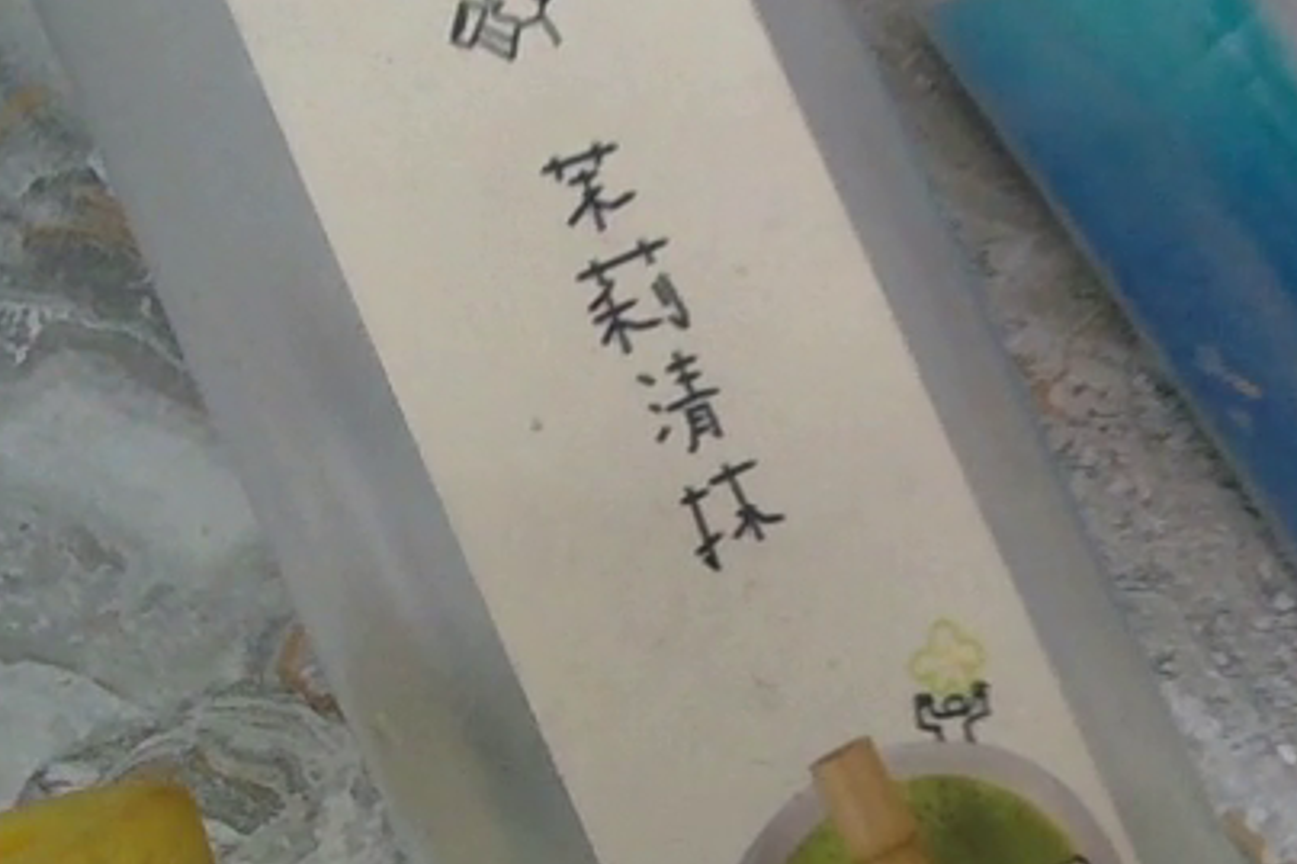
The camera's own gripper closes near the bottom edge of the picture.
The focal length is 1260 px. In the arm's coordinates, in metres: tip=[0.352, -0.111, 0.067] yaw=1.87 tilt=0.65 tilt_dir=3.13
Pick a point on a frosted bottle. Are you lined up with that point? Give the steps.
Frosted bottle: pixel (640, 505)
Spot straight below the gripper: (832, 851)
Gap right in the picture ≈ -0.015 m
Gap up in the picture ≈ 0.025 m
Picture right, in the arm's axes = (cos(yaw), sin(yaw)) = (cos(1.87), sin(1.87)) = (-0.295, 0.956)
Picture up, in the arm's axes = (-sin(yaw), cos(yaw)) = (-0.956, -0.295)
Move = gap right × picture right + gap up × picture up = -0.015 × (-0.295, 0.956) + 0.025 × (-0.956, -0.295) = (-0.019, -0.022) m
Goal = tip + move = (0.352, -0.111) + (-0.019, -0.022) = (0.333, -0.133) m
Length of the move = √((-0.019)² + (-0.022)²) = 0.029 m
Lined up (within 0.02 m)? 0.029 ≥ 0.02, so no
